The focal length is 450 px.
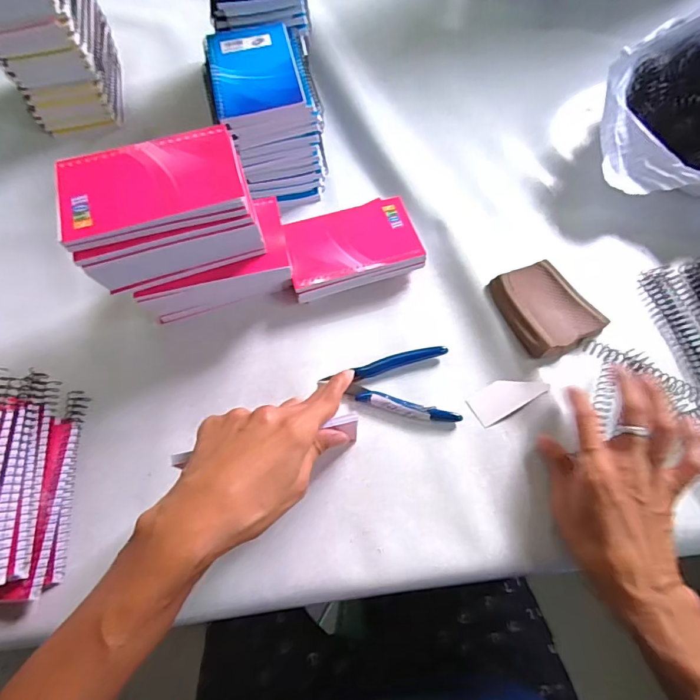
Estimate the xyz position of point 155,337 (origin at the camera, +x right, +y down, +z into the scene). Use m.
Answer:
(-0.193, -0.013, 0.444)

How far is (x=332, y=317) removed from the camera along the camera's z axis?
1.484ft

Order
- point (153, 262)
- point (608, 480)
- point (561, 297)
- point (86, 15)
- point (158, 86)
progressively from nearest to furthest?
point (608, 480)
point (153, 262)
point (561, 297)
point (86, 15)
point (158, 86)

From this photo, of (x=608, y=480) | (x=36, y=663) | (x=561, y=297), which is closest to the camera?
(x=36, y=663)

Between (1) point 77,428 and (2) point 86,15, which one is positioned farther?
(2) point 86,15

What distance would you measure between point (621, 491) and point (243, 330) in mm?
344

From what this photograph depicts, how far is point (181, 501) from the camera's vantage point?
25.0 cm

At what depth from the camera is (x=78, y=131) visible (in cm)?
58.4

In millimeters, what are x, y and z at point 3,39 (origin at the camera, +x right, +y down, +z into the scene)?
(-370, -332, 478)

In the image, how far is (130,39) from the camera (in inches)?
25.88

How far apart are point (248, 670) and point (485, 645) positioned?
24.7 centimetres

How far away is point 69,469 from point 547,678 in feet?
1.619

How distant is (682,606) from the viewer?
0.285 meters

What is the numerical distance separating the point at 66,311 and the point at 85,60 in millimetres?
289

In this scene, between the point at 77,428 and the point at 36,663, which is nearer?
the point at 36,663

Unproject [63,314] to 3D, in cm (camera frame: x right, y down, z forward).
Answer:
(-30.9, -3.8, 48.1)

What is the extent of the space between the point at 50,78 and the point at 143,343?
1.148 feet

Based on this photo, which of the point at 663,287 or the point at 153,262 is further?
the point at 663,287

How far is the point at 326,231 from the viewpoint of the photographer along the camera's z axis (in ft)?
1.495

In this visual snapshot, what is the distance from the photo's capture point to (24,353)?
0.450 metres

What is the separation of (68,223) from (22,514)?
22.0 cm

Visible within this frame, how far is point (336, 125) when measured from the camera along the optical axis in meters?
0.561

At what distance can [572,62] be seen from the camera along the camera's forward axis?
64.6 cm
